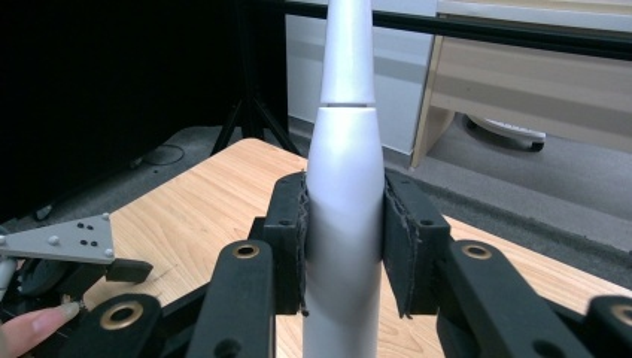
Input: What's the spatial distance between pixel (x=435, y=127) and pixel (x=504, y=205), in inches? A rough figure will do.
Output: about 19 in
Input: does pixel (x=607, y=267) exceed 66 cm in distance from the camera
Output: yes
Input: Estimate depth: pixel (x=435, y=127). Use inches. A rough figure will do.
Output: about 62 in
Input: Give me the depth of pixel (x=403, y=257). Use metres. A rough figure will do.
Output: about 0.08 m
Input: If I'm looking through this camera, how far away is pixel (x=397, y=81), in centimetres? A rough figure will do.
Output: about 134 cm
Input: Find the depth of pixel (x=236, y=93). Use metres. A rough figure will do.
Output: about 1.49 m
